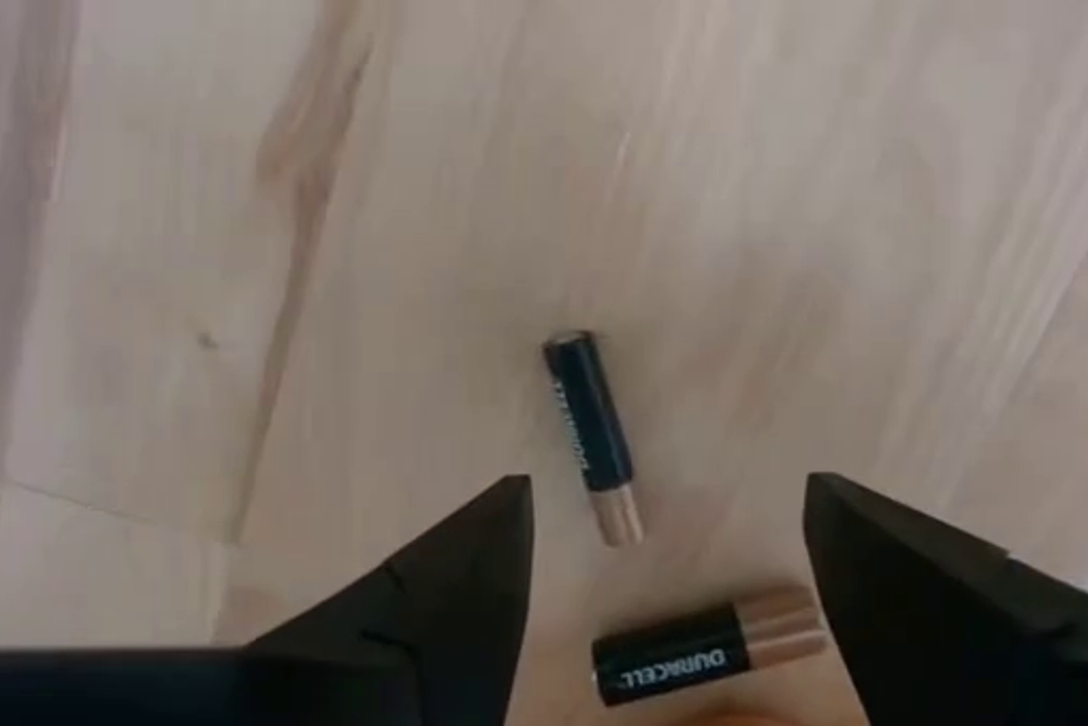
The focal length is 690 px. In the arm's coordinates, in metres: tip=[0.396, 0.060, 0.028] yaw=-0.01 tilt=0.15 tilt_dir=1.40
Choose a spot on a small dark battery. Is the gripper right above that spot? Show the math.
Small dark battery: pixel (568, 351)
Going straight down, the gripper lands at: (651, 439)
Gap right in the image ≈ -0.016 m
Gap up in the image ≈ 0.019 m
Image right, in the arm's axes = (cos(yaw), sin(yaw)) = (cos(-0.01), sin(-0.01)) = (1.000, -0.010)
Image up, in the arm's axes = (-sin(yaw), cos(yaw)) = (0.010, 1.000)
Move = gap right × image right + gap up × image up = -0.016 × (1.000, -0.010) + 0.019 × (0.010, 1.000) = (-0.016, 0.019) m
Goal = tip + move = (0.396, 0.060) + (-0.016, 0.019) = (0.380, 0.079) m
Length of the move = √((-0.016)² + 0.019²) = 0.025 m
Lined up (within 0.02 m)? 0.025 ≥ 0.02, so no
